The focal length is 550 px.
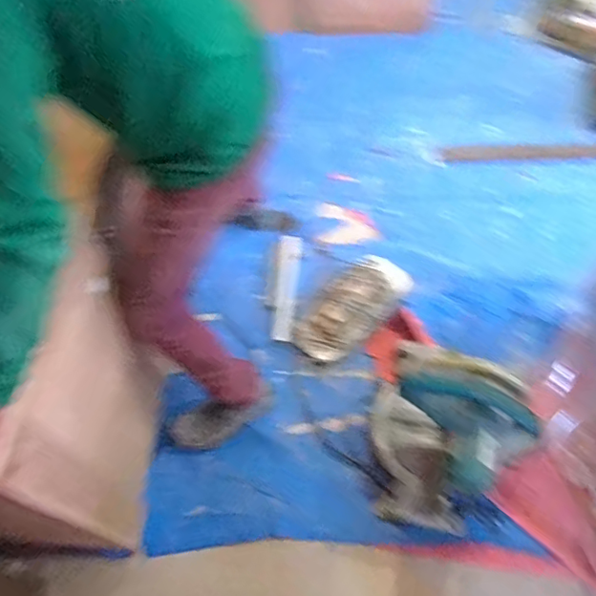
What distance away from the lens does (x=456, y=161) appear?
2052 mm

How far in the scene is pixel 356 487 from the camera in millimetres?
1423

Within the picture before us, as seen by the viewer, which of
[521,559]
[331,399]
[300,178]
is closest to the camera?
[521,559]

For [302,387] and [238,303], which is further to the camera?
[238,303]

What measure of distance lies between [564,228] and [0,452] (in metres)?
1.621

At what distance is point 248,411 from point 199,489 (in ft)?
0.776

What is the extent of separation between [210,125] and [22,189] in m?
0.354

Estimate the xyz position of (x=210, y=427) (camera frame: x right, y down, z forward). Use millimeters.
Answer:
(-235, 348, 1478)

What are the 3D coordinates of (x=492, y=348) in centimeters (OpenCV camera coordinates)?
(57.3, 14.8, 161.7)

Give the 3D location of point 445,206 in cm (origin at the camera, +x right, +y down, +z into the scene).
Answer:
(51.6, -31.9, 191.9)

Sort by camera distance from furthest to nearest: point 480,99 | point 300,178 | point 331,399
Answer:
point 480,99 > point 300,178 > point 331,399

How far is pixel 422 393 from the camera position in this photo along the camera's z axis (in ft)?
4.102

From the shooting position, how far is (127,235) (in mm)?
1044

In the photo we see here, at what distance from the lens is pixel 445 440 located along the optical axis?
52.77 inches

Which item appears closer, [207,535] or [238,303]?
[207,535]

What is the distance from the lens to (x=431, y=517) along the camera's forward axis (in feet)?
4.327

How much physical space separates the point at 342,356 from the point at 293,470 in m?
0.358

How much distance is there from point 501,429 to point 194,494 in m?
0.787

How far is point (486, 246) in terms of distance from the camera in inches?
69.07

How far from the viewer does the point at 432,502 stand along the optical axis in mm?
1315

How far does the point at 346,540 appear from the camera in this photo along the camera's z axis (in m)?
1.373

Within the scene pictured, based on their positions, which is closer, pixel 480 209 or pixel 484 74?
pixel 480 209

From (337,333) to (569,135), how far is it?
1245mm
